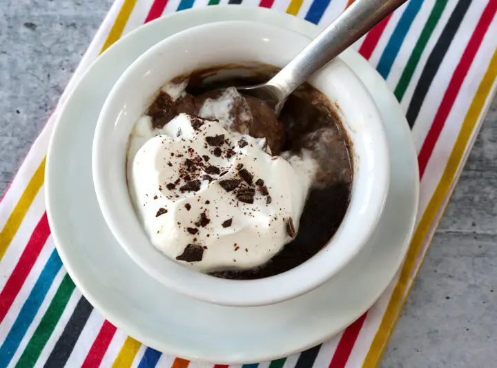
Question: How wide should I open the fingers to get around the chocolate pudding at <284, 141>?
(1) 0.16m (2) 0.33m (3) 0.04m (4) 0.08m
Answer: 4

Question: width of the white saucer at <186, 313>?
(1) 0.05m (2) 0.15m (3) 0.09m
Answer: 2

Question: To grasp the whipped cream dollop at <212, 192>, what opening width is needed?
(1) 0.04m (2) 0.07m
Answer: 2

